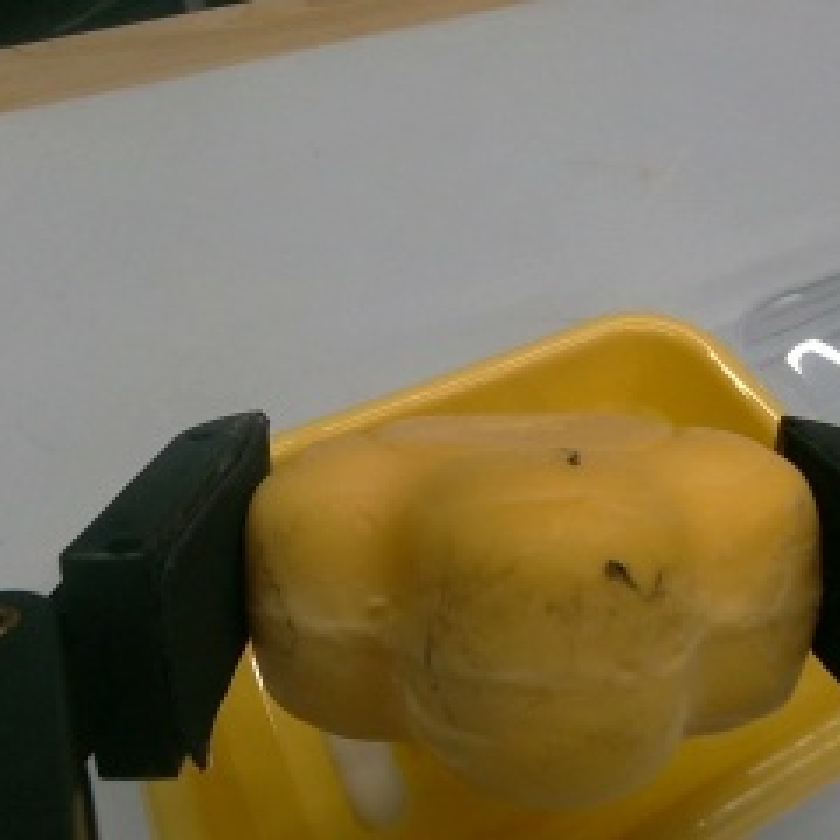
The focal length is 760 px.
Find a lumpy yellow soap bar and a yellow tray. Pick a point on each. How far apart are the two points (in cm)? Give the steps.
Lumpy yellow soap bar: pixel (533, 579), depth: about 6.5 cm
Yellow tray: pixel (631, 362), depth: about 16.7 cm
Difference in the image plane: about 4.2 cm
Depth difference = 16.7 - 6.5 = 10.2 cm
Distance = sqrt(difference in the image plane^2 + depth difference^2) = sqrt(4.2^2 + 10.2^2) = 11.0 cm
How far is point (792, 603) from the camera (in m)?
0.078
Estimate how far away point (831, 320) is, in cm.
21.5
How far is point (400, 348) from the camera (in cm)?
20.6
